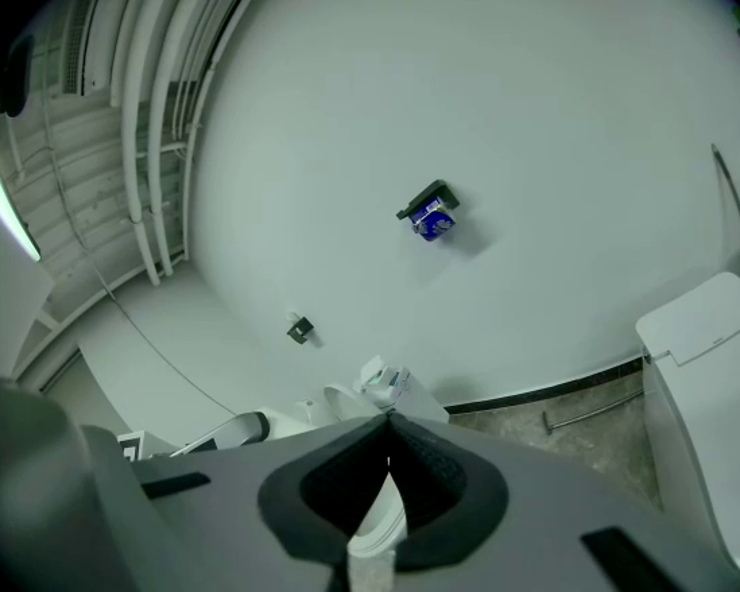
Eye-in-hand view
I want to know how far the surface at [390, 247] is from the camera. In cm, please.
Close to 80.3 cm.

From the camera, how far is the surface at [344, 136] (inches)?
Roughly 26.1 in.

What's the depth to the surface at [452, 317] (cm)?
Close to 81.5 cm.

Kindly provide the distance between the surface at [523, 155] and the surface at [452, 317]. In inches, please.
Just about 25.2 in.

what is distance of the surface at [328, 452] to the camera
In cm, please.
Close to 6.6 cm.

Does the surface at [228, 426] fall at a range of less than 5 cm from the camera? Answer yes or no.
no

